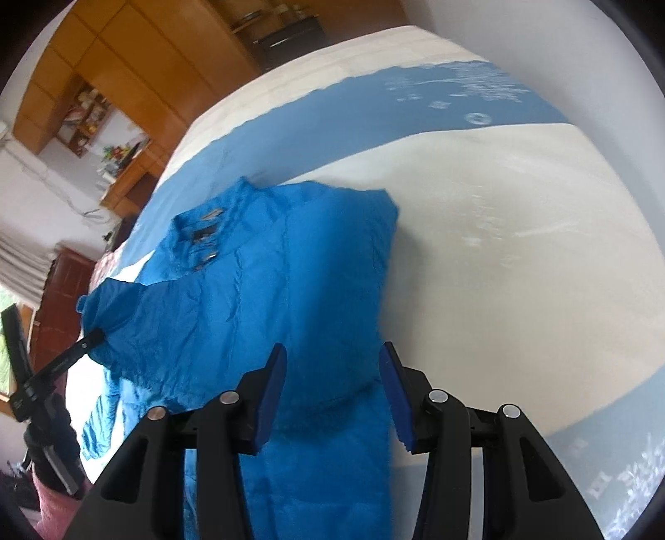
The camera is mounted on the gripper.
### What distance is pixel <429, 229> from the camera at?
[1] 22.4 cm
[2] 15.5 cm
1

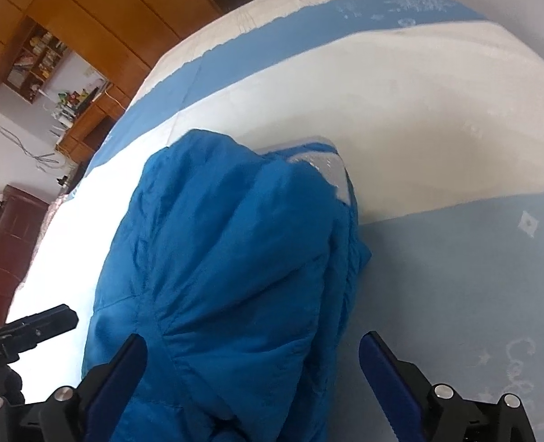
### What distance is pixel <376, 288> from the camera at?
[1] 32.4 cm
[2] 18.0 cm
2

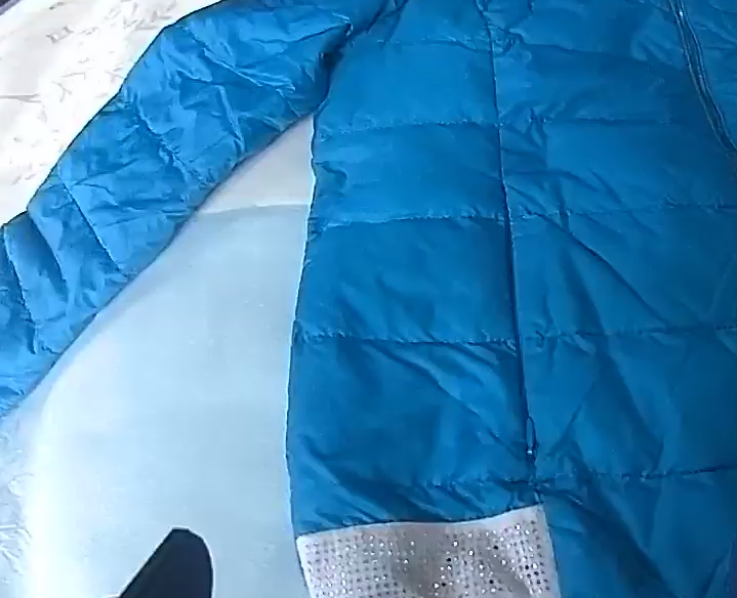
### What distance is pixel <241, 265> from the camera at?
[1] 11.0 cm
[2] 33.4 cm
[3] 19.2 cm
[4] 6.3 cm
2

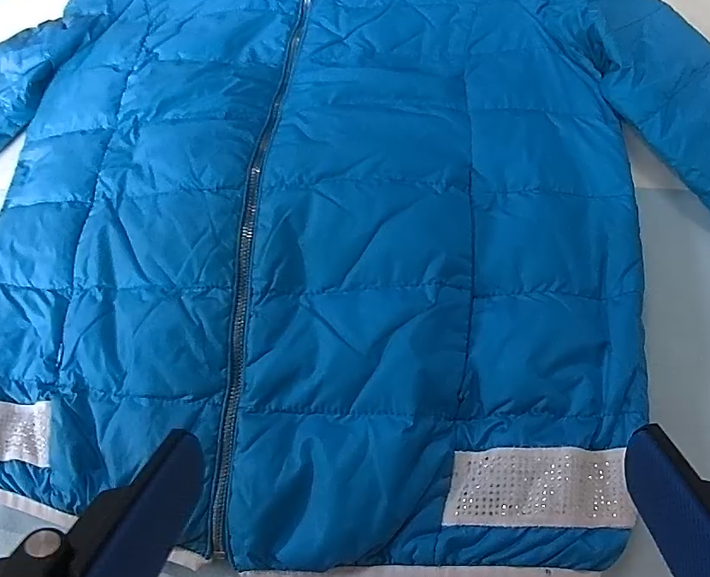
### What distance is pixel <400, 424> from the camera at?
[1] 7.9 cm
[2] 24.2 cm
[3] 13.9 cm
2

